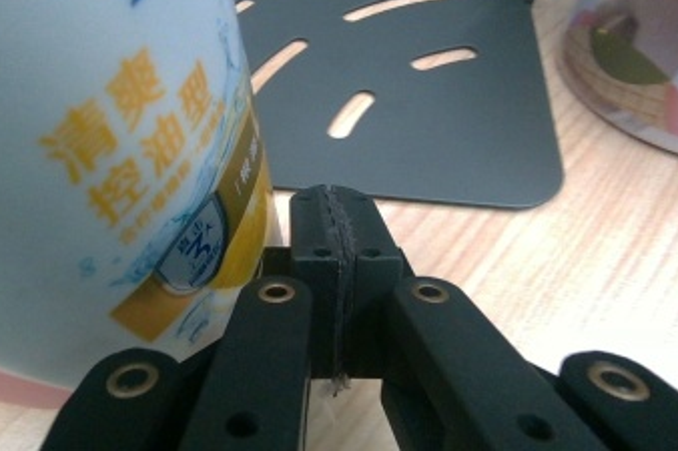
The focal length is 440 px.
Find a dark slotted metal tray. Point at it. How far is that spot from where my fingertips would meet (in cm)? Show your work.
Where the fingertips would meet: pixel (324, 240), depth ≈ 11.4 cm
Dark slotted metal tray: pixel (450, 143), depth ≈ 14.4 cm
Forward = object depth - fingertip depth = 14.4 - 11.4 = 3.0 cm
Right of the fingertips ≈ 4.4 cm
Down from the fingertips ≈ -3.0 cm
Distance = sqrt(forward^2 + right^2 + down^2) = sqrt(3.0^2 + 4.4^2 + (-3.0)^2) = 6.1 cm
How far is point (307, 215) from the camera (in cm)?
9.5
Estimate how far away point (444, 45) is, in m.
0.170
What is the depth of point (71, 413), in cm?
5.3
